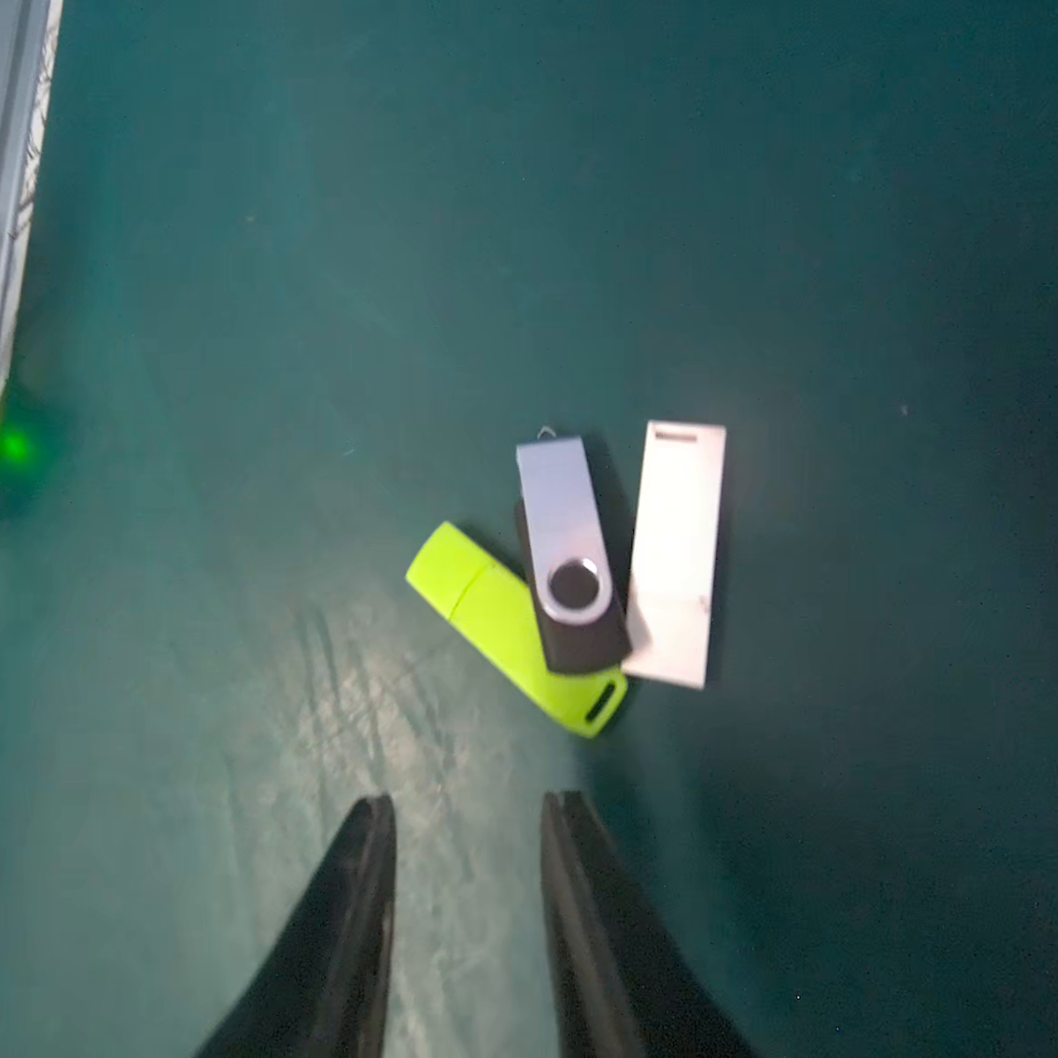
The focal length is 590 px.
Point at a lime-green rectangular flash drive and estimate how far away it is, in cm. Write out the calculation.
Pixel: (464, 582)
Endpoints: (422, 547), (611, 717)
Size in the image = √((611 − 422)² + (717 − 547)²) = 254 px
Actual size ≈ 6.0 cm
Distance from the camera = focal length × actual size ÷ size in the image = 590 × 6.0 ÷ 254 = 13.9 cm
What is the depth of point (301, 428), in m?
0.18
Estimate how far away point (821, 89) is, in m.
0.17
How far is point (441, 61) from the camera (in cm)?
20.9
